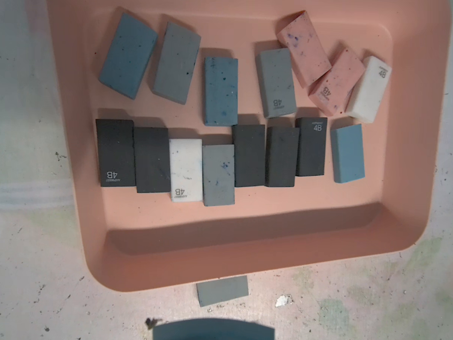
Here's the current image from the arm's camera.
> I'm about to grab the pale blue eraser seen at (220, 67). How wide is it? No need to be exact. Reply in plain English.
1 inch wide.
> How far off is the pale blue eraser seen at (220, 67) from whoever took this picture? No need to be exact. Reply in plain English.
Roughly 7 inches from the viewpoint.
